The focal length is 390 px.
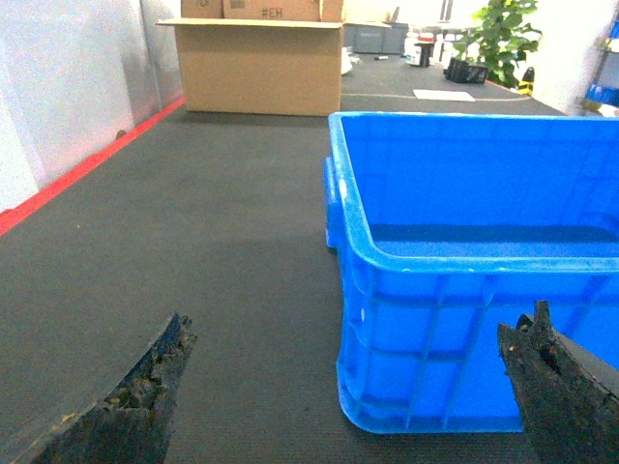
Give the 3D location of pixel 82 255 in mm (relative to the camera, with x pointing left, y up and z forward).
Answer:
(311, -18, 513)

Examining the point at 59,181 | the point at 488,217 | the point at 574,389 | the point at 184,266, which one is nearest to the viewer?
the point at 574,389

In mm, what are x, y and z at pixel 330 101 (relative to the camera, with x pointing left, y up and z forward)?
(-33, 403, 1118)

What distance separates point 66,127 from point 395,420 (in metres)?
0.824

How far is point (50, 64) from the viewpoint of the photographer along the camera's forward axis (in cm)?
73.2

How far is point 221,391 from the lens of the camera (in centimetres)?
33.7

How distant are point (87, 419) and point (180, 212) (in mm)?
593

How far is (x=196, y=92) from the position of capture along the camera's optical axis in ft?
3.624

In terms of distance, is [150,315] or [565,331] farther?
[150,315]

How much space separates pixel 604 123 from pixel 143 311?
1.966 ft

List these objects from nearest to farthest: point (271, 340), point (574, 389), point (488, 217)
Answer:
point (574, 389) → point (271, 340) → point (488, 217)

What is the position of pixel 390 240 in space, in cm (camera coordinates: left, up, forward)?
(-9.7, 0.2, 53.4)

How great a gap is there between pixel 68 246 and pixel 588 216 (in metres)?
0.734

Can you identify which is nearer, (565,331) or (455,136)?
(565,331)

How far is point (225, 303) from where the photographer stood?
43.6 cm

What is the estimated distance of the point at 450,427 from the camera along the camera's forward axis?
0.298m

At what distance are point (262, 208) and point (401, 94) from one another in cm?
104.6

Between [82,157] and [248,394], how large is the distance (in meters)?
0.729

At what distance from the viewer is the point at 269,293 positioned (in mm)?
450

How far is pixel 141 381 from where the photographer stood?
8.0 centimetres

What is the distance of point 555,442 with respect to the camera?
84mm

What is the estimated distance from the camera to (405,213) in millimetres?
554

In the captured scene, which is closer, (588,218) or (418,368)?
(418,368)
